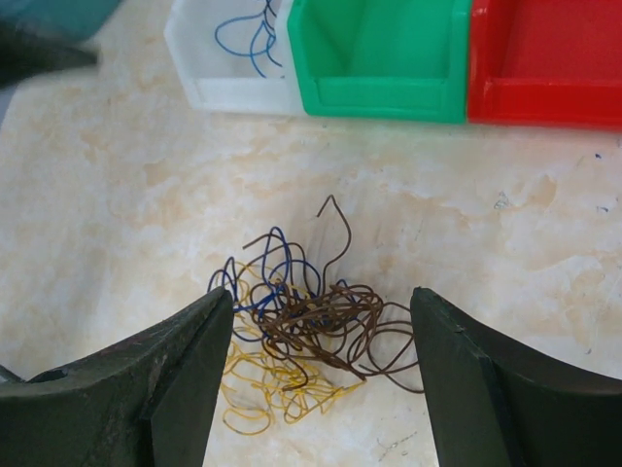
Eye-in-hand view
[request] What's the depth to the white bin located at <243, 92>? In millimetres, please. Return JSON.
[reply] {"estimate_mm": 344}
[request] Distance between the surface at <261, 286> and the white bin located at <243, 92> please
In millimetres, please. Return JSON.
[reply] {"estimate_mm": 157}
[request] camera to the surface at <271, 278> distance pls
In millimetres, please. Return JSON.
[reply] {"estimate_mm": 337}
